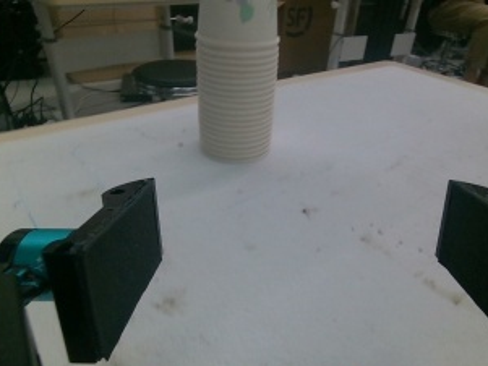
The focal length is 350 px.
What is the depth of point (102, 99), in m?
2.106
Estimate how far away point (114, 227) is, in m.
0.077
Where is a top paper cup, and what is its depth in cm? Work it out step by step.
Position in the image: (235, 20)
Endpoints: (198, 21), (276, 21)
Apparent size = 276 − 198 = 78 px
True size ≈ 6.2 cm
Depth = focal length × true size / apparent size = 350 × 6.2 / 78 = 27.8 cm
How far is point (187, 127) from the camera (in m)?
0.392
